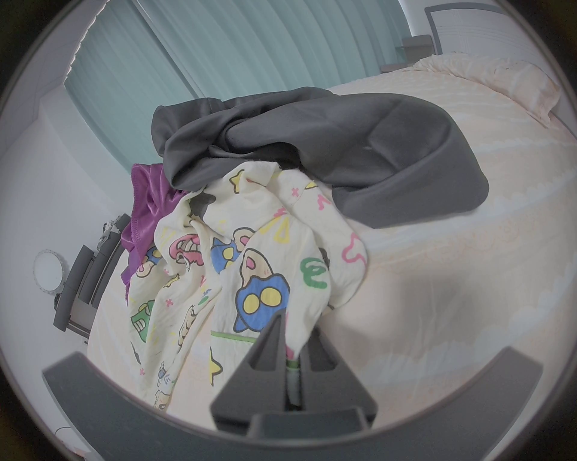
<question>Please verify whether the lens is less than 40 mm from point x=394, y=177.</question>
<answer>no</answer>
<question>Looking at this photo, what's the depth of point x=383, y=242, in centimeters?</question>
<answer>8.6 cm</answer>
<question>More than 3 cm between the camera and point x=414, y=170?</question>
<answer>yes</answer>
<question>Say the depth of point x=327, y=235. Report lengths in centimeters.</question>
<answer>8.6 cm</answer>
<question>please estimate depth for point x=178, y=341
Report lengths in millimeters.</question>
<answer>100 mm</answer>
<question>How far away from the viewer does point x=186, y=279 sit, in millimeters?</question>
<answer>131 mm</answer>
